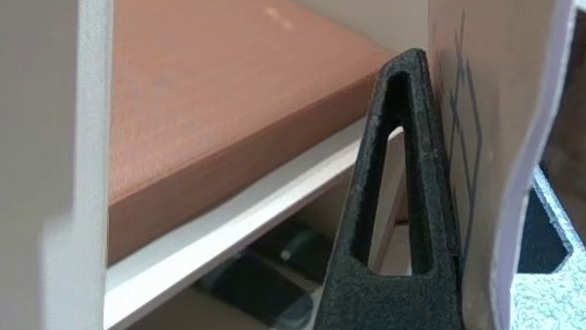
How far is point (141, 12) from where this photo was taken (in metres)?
0.953

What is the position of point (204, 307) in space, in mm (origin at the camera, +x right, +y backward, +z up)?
(-141, -1143, -229)

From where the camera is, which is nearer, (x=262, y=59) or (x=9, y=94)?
(x=9, y=94)

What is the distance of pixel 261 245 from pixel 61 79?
924 mm

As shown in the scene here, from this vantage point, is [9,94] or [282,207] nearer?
[9,94]

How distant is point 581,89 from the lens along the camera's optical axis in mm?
1668

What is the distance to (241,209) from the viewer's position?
2.639 feet

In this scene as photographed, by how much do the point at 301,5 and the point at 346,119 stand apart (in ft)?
0.781

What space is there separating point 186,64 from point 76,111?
518mm

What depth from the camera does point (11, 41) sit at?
30.2 cm

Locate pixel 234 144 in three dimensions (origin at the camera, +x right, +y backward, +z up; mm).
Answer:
(-63, -765, 25)

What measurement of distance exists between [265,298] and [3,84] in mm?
869

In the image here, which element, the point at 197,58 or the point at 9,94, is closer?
the point at 9,94

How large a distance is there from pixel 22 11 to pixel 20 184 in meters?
0.092

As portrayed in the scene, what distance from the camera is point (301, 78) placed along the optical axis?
2.920ft

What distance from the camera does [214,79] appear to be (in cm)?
84.6

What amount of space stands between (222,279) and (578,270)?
1.094m

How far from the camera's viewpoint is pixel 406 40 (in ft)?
3.264

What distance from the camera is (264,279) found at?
3.823ft

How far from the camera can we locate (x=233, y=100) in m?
0.818

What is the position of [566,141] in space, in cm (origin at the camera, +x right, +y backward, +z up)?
(72.0, -170.0, 6.1)
